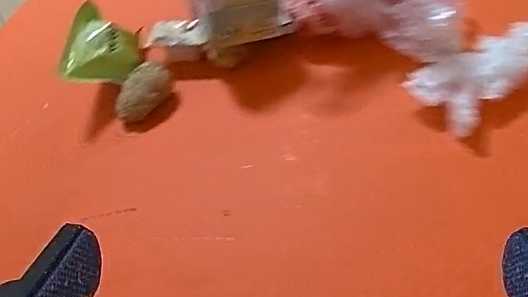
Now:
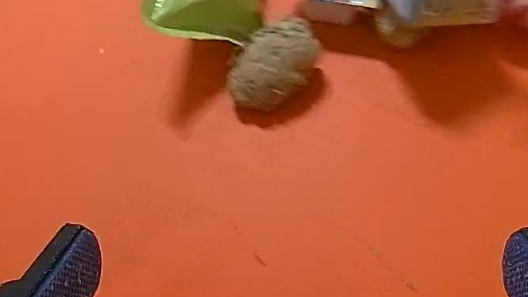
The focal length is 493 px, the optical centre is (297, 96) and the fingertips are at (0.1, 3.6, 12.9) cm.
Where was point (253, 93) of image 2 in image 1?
[128, 111]
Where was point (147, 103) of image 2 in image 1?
[71, 133]
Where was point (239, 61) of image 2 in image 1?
[119, 93]
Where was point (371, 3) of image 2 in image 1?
[202, 41]
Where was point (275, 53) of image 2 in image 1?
[137, 83]
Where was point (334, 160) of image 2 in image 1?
[181, 144]
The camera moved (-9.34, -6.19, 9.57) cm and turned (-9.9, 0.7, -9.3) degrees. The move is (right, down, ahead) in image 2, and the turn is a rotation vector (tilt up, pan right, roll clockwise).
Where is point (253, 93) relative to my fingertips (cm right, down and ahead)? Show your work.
In image 1: (128, 111)
Lens distortion: too large to triangulate
Estimated depth: about 21.7 cm
Right of the camera = (x - centre x) * depth / focal length = (253 - 297) * 21.7 / 493 = -1.9 cm
Down from the camera = (y - centre y) * depth / focal length = (93 - 96) * 21.7 / 493 = -0.1 cm
From the fingertips = (right, down, depth) - fingertips = (-1.9, -0.1, 21.7) - (0.1, 3.6, 12.9) = (-2.0, -3.7, 8.8) cm
Between the fingers? no
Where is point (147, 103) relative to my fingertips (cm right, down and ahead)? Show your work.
In image 1: (71, 133)
Lens distortion: large, but it mostly cancels out here
Without the rotation = (71, 133) rotated by (9.9, -0.7, 9.3) degrees = (66, 10)
Parallax in y = 10 - 103 = -93 px
Pixels from centre = 10 - 96 = -86 px
Depth = (focal length * move down - pixels from centre * move ahead) / parallax = (493 * (-6.19) - (-86) * 9.57) / (-93) = (-3051.67 - (-823.02)) / (-93) = -2228.65 / (-93) = 24.0 cm
Right of the camera: about -7.6 cm
Down from the camera: about 0.4 cm
From the fingertips = (right, down, depth) - fingertips = (-7.6, 0.4, 24.0) - (0.1, 3.6, 12.9) = (-7.7, -3.2, 11.1) cm
Between the fingers? no
